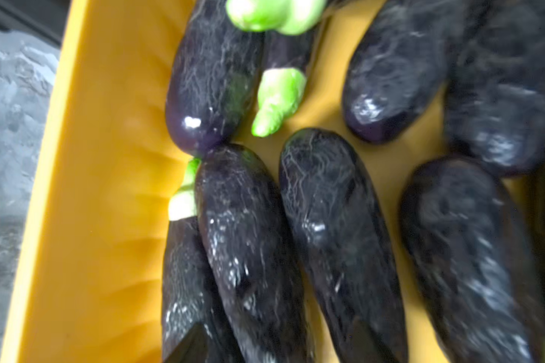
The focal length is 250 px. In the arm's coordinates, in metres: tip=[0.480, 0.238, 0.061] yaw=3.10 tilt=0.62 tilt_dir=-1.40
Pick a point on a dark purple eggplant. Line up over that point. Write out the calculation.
Dark purple eggplant: at (465, 237)
Spot straight below the gripper: (285, 333)
Offset right in the picture ≈ 0.068 m
Offset up in the picture ≈ 0.035 m
Picture right, in the arm's axes = (cos(yaw), sin(yaw)) = (cos(3.10), sin(3.10)) = (-0.999, 0.042)
Picture up, in the arm's axes = (-sin(yaw), cos(yaw)) = (-0.042, -0.999)
Move = offset right × picture right + offset up × picture up = 0.068 × (-0.999, 0.042) + 0.035 × (-0.042, -0.999) = (-0.069, -0.032) m
Target = tip + move = (0.480, 0.238) + (-0.069, -0.032) = (0.411, 0.206) m
Distance to move = √((-0.069)² + (-0.032)²) = 0.076 m
Already lined up (within 0.02 m)? 0.076 ≥ 0.02, so no
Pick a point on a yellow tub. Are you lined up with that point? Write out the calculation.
Yellow tub: at (82, 353)
Spot straight below the gripper: (285, 333)
Offset right in the picture ≈ -0.084 m
Offset up in the picture ≈ -0.010 m
Picture right, in the arm's axes = (cos(yaw), sin(yaw)) = (cos(3.10), sin(3.10)) = (-0.999, 0.042)
Picture up, in the arm's axes = (-sin(yaw), cos(yaw)) = (-0.042, -0.999)
Move = offset right × picture right + offset up × picture up = -0.084 × (-0.999, 0.042) + (-0.010) × (-0.042, -0.999) = (0.084, 0.006) m
Target = tip + move = (0.480, 0.238) + (0.084, 0.006) = (0.564, 0.244) m
Distance to move = √(0.084² + 0.006²) = 0.084 m
Lined up (within 0.02 m)? 0.084 ≥ 0.02, so no
